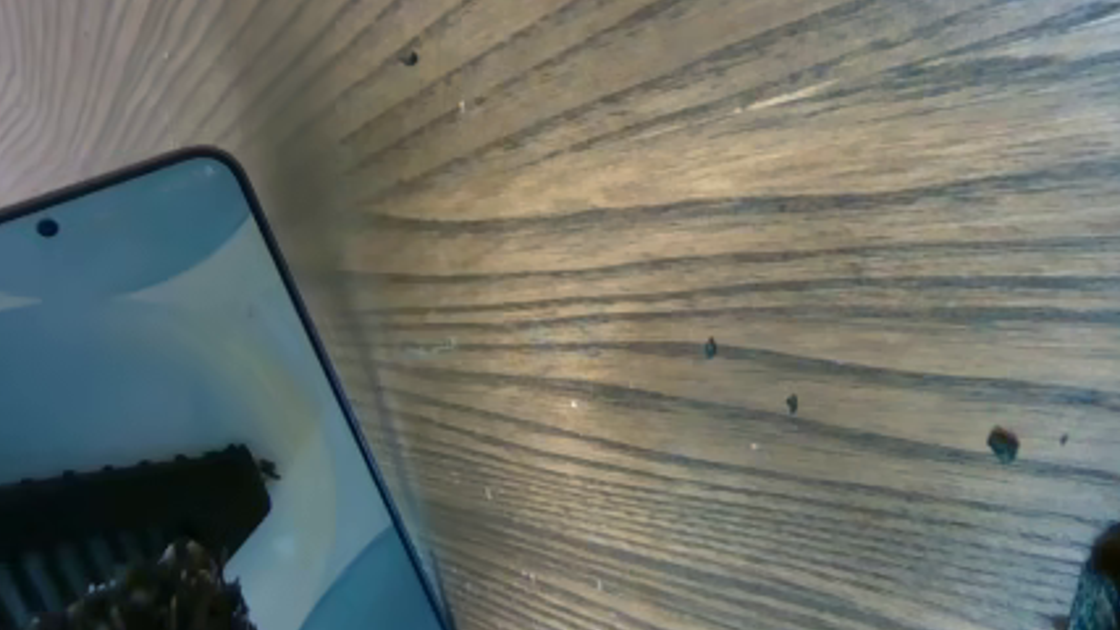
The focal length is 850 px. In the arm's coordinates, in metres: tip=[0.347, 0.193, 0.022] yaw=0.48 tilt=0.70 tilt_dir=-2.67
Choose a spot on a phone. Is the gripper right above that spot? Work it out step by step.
Phone: pixel (74, 337)
Spot straight below the gripper: (824, 456)
Error right in the picture: about -0.129 m
Error up in the picture: about -0.004 m
Picture right, in the arm's axes = (cos(yaw), sin(yaw)) = (cos(0.48), sin(0.48)) = (0.887, 0.462)
Picture up, in the arm's axes = (-sin(yaw), cos(yaw)) = (-0.462, 0.887)
Move = error right * picture right + error up * picture up = -0.129 * (0.887, 0.462) + (-0.004) * (-0.462, 0.887) = (-0.113, -0.063) m
Target = tip + move = (0.347, 0.193) + (-0.113, -0.063) = (0.234, 0.130) m
Length of the move = sqrt((-0.113)^2 + (-0.063)^2) = 0.129 m
Lined up (within 0.02 m)? 0.129 >= 0.02, so no
